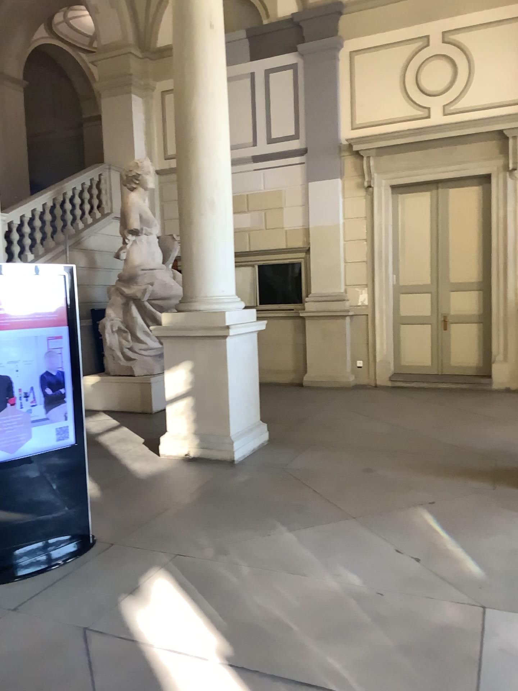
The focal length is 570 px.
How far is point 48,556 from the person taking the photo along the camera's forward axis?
335 centimetres

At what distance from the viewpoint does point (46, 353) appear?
11.7ft

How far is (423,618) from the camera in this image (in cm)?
272

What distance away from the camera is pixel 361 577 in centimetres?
312

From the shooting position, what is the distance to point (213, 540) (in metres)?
3.68

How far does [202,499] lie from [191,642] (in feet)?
6.03

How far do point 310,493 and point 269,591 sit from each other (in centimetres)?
151

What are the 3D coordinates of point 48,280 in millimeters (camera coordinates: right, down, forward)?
(-1293, -353, 3537)

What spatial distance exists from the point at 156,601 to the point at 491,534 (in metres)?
2.11

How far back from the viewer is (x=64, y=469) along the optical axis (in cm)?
359

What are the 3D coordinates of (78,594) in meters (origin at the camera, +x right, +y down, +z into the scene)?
(-0.96, 1.37, 3.06)

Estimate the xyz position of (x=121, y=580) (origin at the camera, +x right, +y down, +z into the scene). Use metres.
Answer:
(-0.76, 1.35, 3.19)

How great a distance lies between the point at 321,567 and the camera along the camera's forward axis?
10.7 feet

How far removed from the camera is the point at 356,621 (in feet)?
8.94

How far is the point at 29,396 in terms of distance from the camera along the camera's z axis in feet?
11.6
